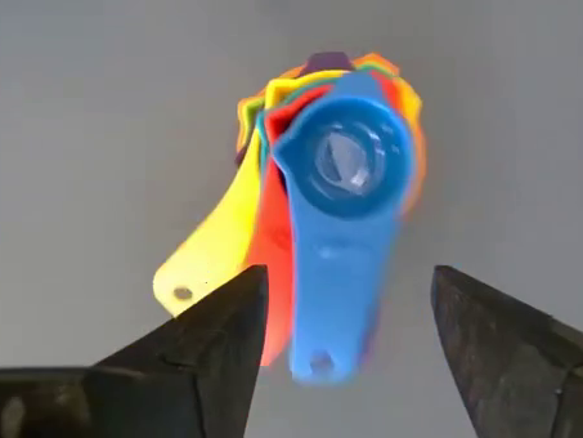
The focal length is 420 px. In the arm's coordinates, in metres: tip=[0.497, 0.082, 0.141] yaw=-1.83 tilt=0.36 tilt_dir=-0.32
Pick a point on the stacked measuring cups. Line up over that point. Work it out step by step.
Stacked measuring cups: at (335, 169)
Where the gripper would land: (335, 258)
Gap right in the image ≈ 0.000 m
Gap up in the image ≈ 0.037 m
Image right, in the arm's axes = (cos(yaw), sin(yaw)) = (cos(-1.83), sin(-1.83)) = (-0.256, -0.967)
Image up, in the arm's axes = (-sin(yaw), cos(yaw)) = (0.967, -0.256)
Move = gap right × image right + gap up × image up = 0.000 × (-0.256, -0.967) + 0.037 × (0.967, -0.256) = (0.036, -0.009) m
Target = tip + move = (0.497, 0.082) + (0.036, -0.009) = (0.533, 0.073) m
Distance to move = √(0.036² + (-0.009)²) = 0.037 m
Lined up before the move (within 0.02 m)? 0.037 ≥ 0.02, so no
